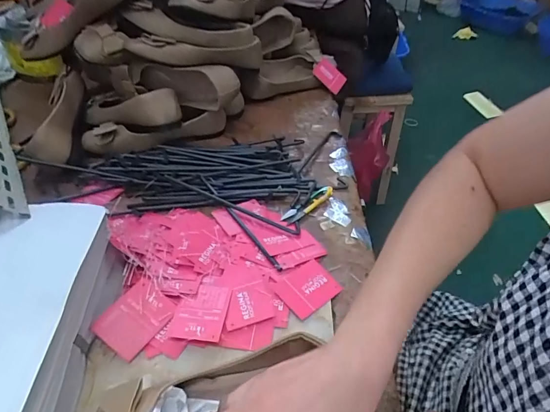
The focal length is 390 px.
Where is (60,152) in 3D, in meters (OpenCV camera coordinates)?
(-0.324, -0.082, 0.625)

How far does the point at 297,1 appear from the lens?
1007mm

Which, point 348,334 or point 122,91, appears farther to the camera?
point 122,91

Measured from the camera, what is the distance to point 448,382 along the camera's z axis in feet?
1.322

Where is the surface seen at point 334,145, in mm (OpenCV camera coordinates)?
(113, -113, 733)

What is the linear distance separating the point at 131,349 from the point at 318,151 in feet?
1.476

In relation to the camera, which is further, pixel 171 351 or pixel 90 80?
pixel 90 80

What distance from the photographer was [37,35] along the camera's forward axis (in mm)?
668

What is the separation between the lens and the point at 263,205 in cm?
59.2

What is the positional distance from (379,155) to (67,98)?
2.461 feet

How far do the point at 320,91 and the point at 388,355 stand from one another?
691mm

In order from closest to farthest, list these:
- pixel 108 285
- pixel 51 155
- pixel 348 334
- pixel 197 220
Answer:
pixel 348 334
pixel 108 285
pixel 197 220
pixel 51 155

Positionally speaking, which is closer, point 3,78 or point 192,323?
point 192,323

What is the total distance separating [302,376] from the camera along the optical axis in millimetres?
285

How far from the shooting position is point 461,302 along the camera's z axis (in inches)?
19.82

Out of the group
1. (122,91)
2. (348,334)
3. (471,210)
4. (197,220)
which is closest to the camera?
(348,334)

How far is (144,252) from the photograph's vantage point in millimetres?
507

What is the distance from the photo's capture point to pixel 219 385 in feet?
1.283

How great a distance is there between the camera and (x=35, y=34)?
0.665m

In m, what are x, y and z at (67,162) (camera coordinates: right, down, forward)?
(-0.317, -0.068, 0.634)

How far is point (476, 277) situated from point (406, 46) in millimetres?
2503

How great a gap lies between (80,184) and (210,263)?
0.269m

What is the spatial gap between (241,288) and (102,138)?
364 millimetres
